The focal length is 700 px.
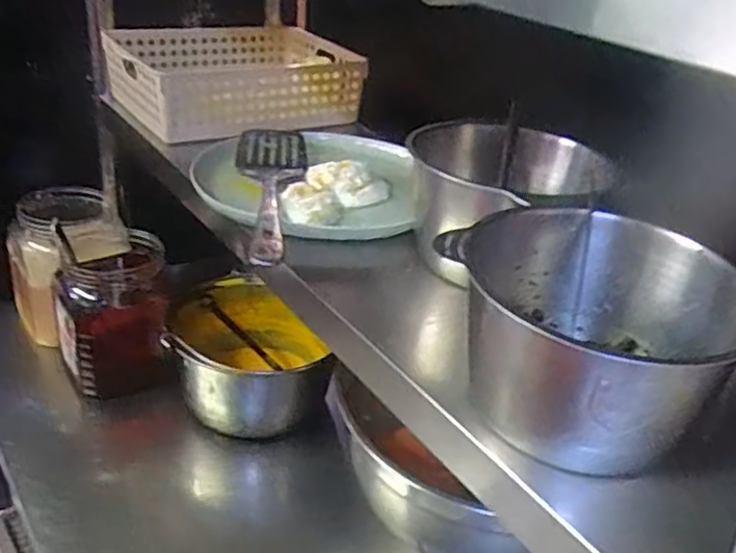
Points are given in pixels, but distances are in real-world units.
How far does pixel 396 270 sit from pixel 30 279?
0.532 meters

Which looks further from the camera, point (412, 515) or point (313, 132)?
point (313, 132)

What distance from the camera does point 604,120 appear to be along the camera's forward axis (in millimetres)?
674

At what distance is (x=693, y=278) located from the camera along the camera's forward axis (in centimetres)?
42.7

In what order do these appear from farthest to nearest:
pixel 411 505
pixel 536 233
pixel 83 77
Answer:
pixel 83 77 > pixel 411 505 > pixel 536 233

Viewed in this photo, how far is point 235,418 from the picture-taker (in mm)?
798

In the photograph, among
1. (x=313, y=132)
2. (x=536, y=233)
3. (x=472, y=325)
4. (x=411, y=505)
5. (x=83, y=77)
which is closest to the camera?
(x=472, y=325)

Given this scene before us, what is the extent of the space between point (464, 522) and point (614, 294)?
230 millimetres

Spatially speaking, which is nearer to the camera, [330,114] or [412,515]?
[412,515]

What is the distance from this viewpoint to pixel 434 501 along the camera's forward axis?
588 mm

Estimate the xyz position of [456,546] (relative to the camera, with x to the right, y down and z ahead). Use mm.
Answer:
(80, 244, 631)

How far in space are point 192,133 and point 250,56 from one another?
239 millimetres

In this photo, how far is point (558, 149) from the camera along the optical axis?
2.017 ft

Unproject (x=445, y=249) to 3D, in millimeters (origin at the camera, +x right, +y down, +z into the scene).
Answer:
(46, -16, 413)

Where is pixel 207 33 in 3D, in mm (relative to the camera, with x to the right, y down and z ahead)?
(-216, -327, 941)

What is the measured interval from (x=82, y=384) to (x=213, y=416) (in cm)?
18.6

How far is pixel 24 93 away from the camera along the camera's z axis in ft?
3.750

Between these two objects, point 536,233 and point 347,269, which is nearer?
point 536,233

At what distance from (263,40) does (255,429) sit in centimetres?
54.6

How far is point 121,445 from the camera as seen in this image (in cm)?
89.5

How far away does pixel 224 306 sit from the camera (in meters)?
0.927

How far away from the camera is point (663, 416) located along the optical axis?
0.376 m

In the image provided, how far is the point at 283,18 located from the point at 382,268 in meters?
0.537
